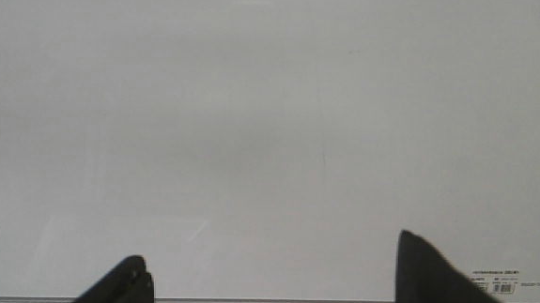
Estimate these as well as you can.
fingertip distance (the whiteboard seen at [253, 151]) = 29.7 cm.
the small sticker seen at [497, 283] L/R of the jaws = Right.
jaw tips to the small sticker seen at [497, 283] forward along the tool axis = 29.4 cm.
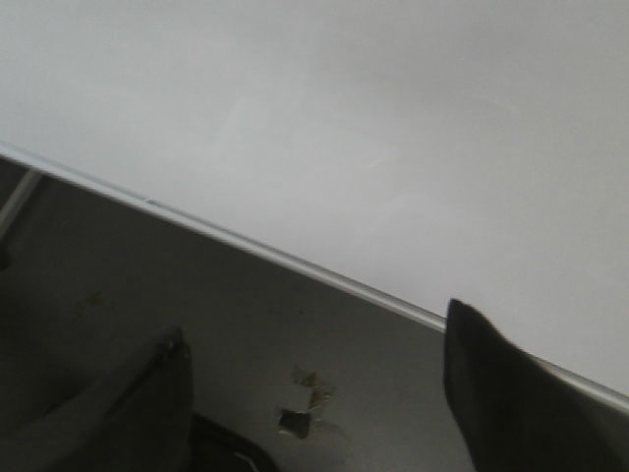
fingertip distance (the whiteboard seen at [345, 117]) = 25.0 cm.
